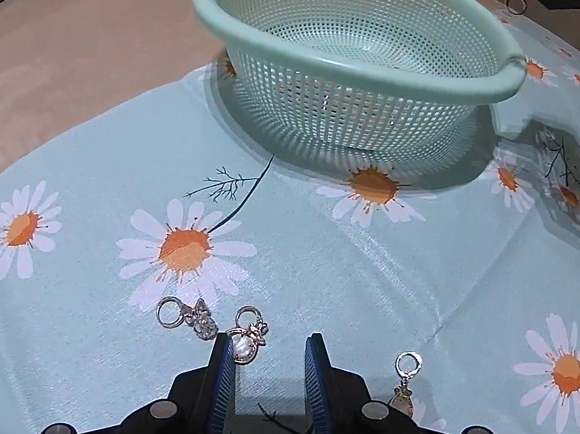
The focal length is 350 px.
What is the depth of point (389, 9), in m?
0.23
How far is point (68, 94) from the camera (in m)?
0.22
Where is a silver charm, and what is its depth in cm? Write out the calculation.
Location: (246, 339)
Opposite edges: (231, 328), (265, 345)
Size in pixels = sqrt((265 - 231)^2 + (345 - 328)^2) = 38 px
Actual size ≈ 1.5 cm
Distance from the camera = focal length * actual size / size in pixels = 350 * 1.5 / 38 = 13.8 cm
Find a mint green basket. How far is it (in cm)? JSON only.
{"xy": [351, 49], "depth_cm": 24.9}
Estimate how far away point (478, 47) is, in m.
0.18
